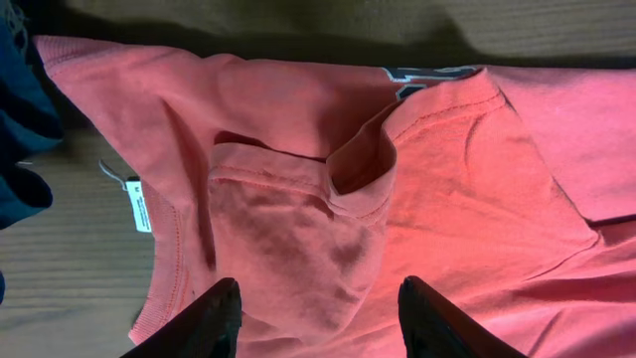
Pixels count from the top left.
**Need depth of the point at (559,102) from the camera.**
16.3 centimeters.

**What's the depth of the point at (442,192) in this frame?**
18.1 centimeters.

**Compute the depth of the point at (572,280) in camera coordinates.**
21.3 centimeters.

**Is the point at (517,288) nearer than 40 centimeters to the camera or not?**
Yes.

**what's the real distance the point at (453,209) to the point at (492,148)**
3.9 centimeters.

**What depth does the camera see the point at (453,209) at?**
18.5 centimeters.

